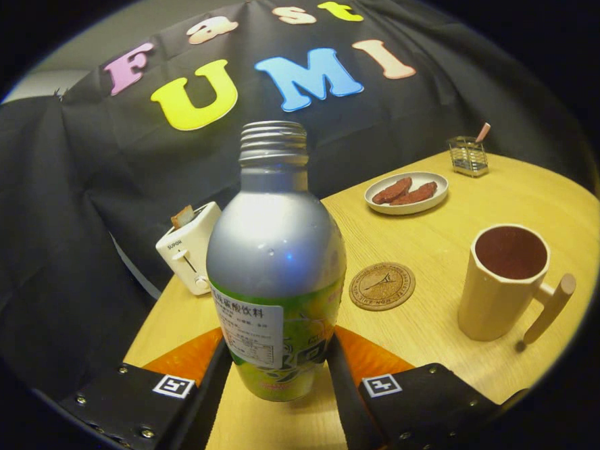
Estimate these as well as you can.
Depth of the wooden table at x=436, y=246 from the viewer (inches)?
Somewhere near 11.6 in.
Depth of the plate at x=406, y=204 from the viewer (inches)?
Somewhere near 15.8 in.
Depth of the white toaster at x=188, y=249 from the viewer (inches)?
Somewhere near 13.9 in.
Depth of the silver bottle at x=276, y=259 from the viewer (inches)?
Somewhere near 2.9 in.
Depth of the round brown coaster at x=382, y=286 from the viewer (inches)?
Somewhere near 10.4 in.
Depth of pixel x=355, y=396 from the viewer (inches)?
Somewhere near 2.3 in.
